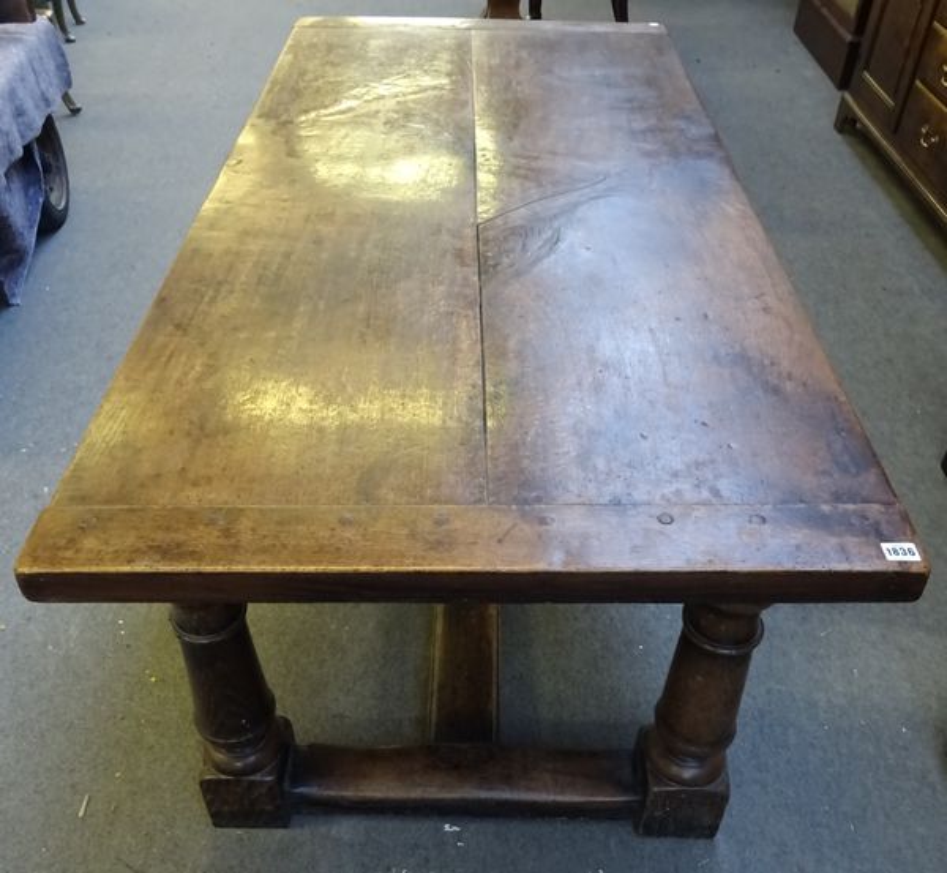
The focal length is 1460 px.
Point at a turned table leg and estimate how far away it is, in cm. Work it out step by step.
Pixel: (696, 722)
Edge pixels: (670, 835), (725, 606)
Apparent span = √((725 − 670)² + (835 − 606)²) = 236 px
True span ≈ 28.8 cm
Distance = focal length × true span / apparent span = 1460 × 28.8 / 236 = 178.2 cm
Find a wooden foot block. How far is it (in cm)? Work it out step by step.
Pixel: (679, 804)
Edge pixels: (641, 786), (720, 821)
Apparent span = √((720 − 641)² + (821 − 786)²) = 86 px
True span ≈ 11.0 cm
Distance = focal length × true span / apparent span = 1460 × 11.0 / 86 = 186.7 cm
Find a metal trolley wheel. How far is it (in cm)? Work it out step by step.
Pixel: (52, 179)
Edge pixels: (49, 116), (56, 229)
Apparent span = √((56 − 49)² + (229 − 116)²) = 113 px
True span ≈ 25.2 cm
Distance = focal length × true span / apparent span = 1460 × 25.2 / 113 = 325.6 cm
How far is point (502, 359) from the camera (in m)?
1.727
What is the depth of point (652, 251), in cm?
191.4
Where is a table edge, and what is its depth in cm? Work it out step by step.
Pixel: (469, 554)
Edge pixels: (21, 554), (924, 561)
Apparent span = √((924 − 21)² + (561 − 554)²) = 903 px
True span ≈ 92.2 cm
Distance = focal length × true span / apparent span = 1460 × 92.2 / 903 = 149.1 cm
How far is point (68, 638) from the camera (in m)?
2.163
